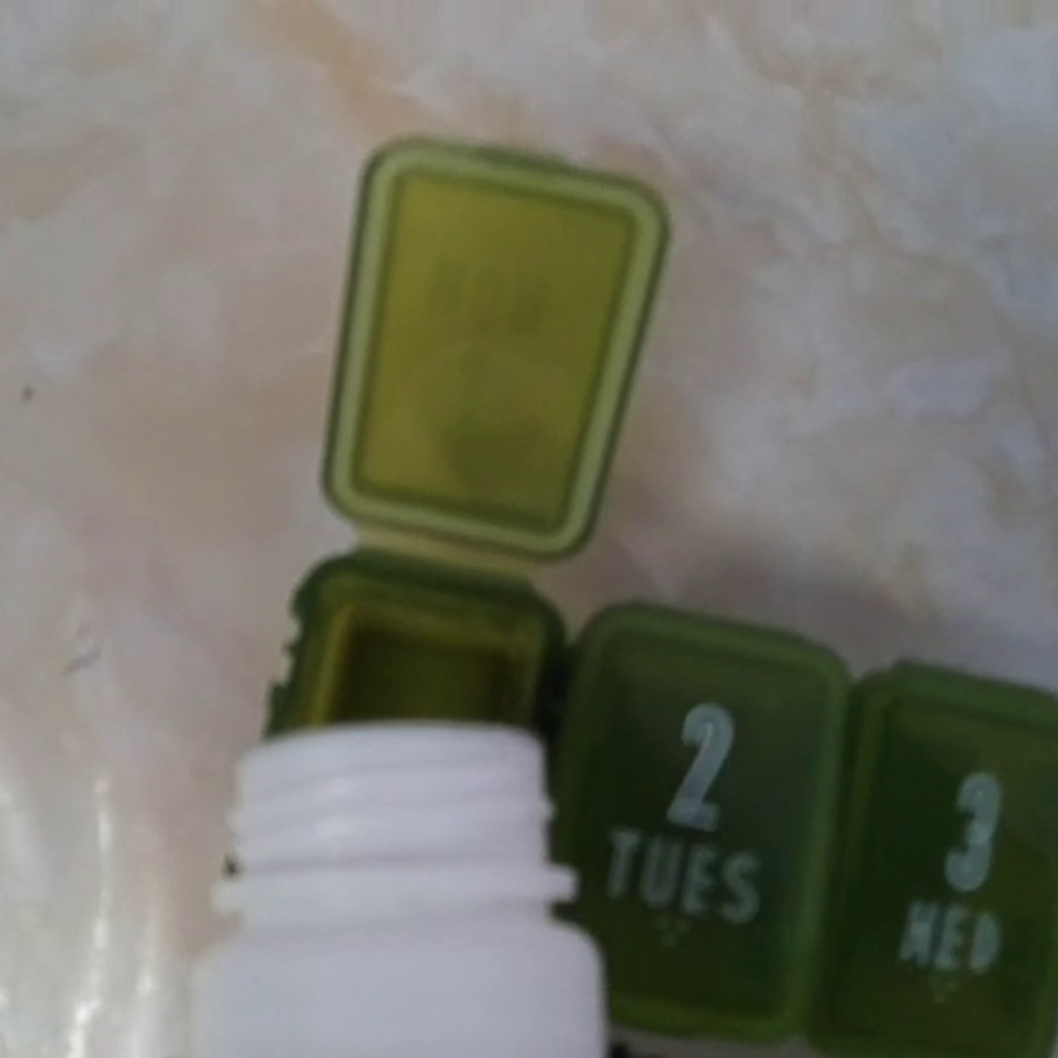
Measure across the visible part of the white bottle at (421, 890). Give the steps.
True span: about 2.8 cm
Endpoints: (217, 890), (569, 890)
Span in pixels = 569 - 217 = 352 px
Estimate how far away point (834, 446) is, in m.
0.139
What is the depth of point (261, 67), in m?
0.155
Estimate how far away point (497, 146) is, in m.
0.150
